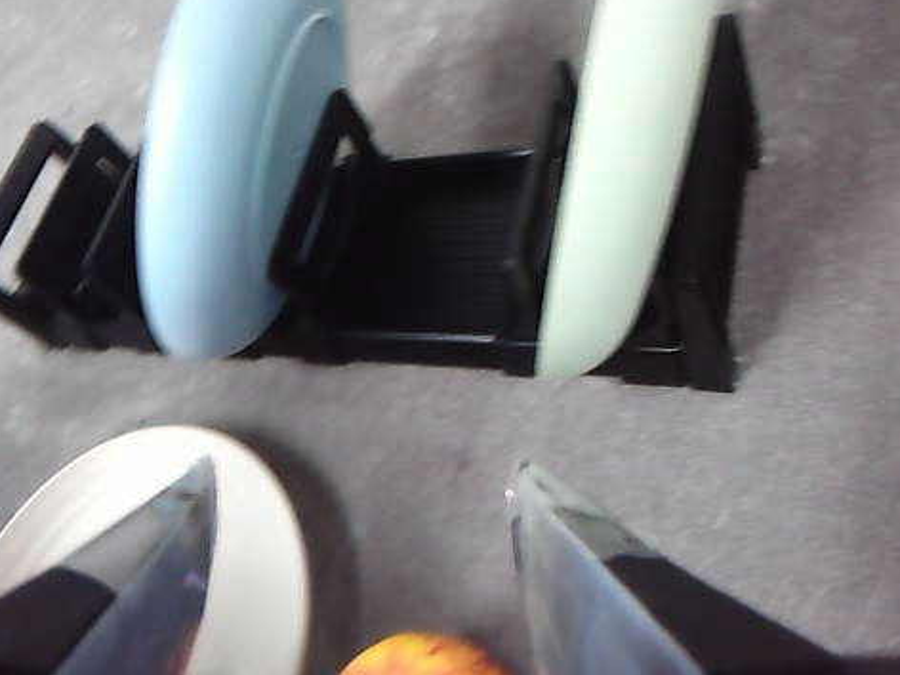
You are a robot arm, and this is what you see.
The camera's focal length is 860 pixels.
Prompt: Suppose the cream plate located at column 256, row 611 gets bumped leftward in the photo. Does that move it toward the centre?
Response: no

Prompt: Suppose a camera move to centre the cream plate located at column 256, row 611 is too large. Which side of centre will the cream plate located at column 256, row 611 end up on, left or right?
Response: right

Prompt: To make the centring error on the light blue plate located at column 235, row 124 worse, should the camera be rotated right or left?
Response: right

